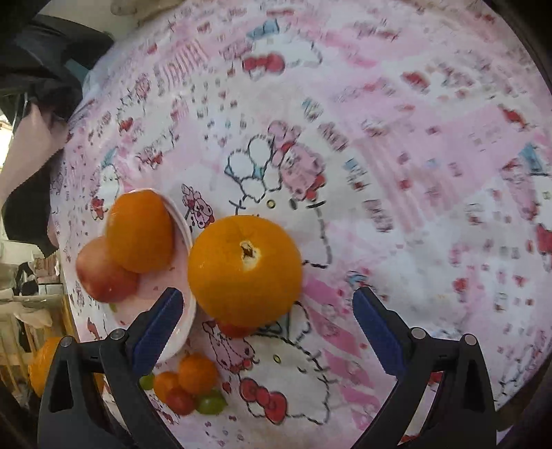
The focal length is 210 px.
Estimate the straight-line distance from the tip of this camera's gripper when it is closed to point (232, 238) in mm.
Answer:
38

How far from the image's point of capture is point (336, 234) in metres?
0.157

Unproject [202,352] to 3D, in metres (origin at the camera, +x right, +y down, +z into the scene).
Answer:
(-0.068, 0.128, 0.189)

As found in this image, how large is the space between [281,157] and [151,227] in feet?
0.432

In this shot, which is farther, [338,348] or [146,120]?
[146,120]

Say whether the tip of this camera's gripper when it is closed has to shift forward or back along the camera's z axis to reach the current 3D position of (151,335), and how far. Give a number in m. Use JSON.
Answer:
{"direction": "back", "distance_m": 0.056}

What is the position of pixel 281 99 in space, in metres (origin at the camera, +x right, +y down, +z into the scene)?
(0.014, -0.127, 0.181)

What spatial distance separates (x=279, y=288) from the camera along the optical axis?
4.85 inches

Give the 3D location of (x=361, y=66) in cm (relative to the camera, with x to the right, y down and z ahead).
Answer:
(9.6, -16.5, 15.3)

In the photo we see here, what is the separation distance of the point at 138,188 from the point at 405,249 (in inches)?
11.82

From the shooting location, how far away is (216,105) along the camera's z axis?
0.214 m

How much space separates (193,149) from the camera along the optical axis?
217 millimetres

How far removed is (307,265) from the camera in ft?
0.540

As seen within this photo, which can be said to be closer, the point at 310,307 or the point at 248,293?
the point at 248,293

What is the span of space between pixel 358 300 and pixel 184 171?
207mm

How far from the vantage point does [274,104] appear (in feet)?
0.606

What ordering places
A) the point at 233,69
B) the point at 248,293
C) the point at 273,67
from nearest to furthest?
the point at 248,293
the point at 273,67
the point at 233,69

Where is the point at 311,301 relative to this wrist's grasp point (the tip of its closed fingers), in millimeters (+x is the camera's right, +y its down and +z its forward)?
(33, 19, 28)

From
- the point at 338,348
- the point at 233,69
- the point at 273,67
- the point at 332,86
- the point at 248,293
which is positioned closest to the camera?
the point at 248,293

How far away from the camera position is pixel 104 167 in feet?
0.946

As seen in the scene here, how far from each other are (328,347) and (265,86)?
0.254 metres

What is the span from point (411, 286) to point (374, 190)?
7.9cm

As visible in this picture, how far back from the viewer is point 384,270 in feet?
0.454

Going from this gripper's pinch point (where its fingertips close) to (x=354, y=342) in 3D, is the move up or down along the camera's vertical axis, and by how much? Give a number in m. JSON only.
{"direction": "down", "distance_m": 0.051}

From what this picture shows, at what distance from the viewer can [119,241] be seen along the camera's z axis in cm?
15.9

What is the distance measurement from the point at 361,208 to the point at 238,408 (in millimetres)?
228

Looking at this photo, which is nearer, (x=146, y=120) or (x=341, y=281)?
(x=341, y=281)
